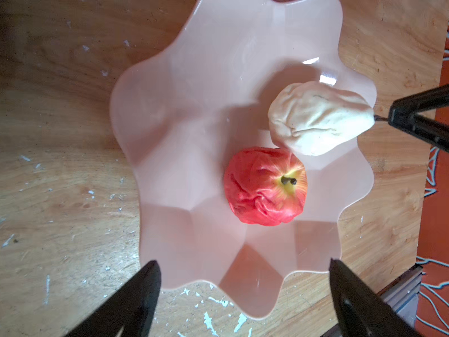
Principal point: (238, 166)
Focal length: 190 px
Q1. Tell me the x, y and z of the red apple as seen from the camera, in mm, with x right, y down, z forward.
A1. [15, 18, 141]

